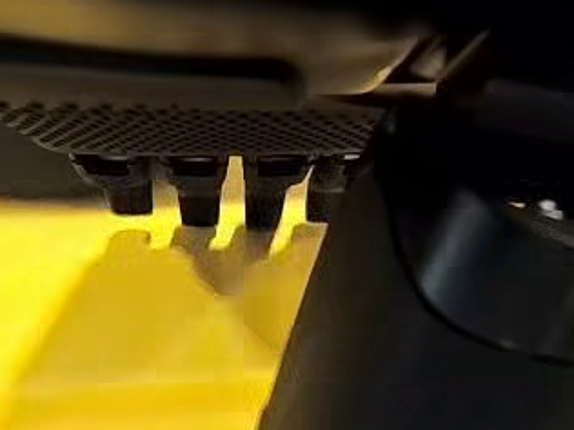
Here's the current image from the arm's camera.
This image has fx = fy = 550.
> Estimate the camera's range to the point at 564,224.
From the viewpoint of this photo, the point at 564,224 is 6 centimetres away.
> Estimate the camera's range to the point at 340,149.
From the viewpoint of this photo, the point at 340,149 is 9 centimetres away.
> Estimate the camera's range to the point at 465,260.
From the viewpoint of this photo, the point at 465,260 is 6 centimetres away.
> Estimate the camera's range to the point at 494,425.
From the viewpoint of this photo, the point at 494,425 is 7 centimetres away.
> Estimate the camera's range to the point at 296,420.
From the viewpoint of this photo, the point at 296,420 is 8 centimetres away.
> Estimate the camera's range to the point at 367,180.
From the viewpoint of this photo, the point at 367,180 is 7 centimetres away.
